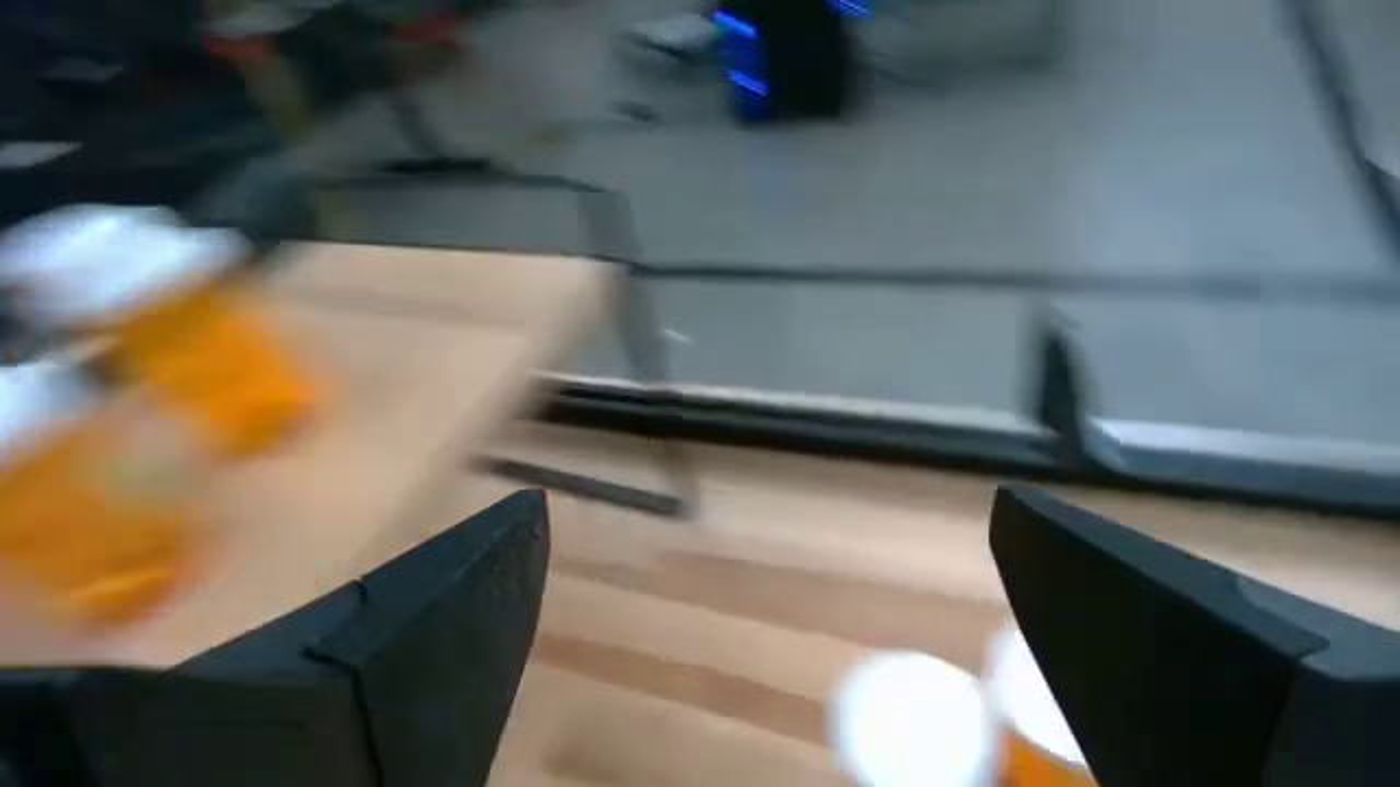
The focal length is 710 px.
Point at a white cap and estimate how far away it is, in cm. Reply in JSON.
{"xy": [906, 718], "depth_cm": 21.3}
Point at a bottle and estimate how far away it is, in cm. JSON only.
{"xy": [123, 280], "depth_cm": 21.8}
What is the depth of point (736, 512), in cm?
36.7
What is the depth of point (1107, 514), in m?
0.32
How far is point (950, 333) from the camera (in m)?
1.73
